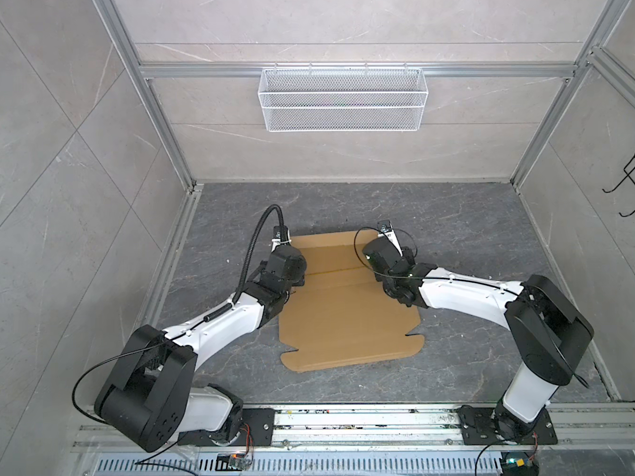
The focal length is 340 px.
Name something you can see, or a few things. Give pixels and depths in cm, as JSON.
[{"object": "white wire mesh basket", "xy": [310, 98], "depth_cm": 91.9}]
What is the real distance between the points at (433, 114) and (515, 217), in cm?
44.5
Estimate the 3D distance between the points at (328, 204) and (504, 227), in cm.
58.1
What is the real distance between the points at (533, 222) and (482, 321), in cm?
47.5
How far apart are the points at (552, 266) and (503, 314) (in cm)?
73.8
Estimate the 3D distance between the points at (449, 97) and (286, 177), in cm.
61.6
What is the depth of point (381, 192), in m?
1.21
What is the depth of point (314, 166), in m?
1.22
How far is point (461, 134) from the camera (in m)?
1.13
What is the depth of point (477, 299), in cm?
54.5
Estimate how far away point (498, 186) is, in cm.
125.3
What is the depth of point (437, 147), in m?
1.16
